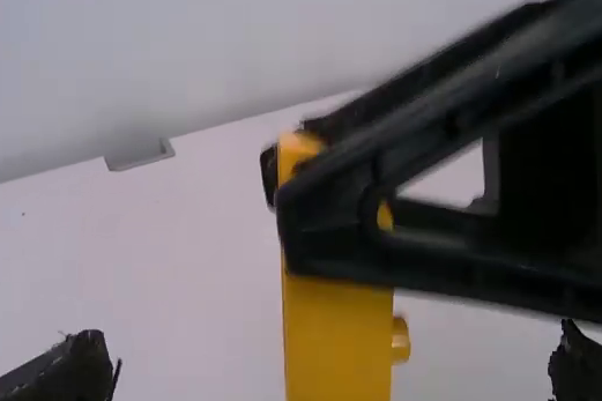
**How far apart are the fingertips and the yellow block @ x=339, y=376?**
around 0.7 centimeters

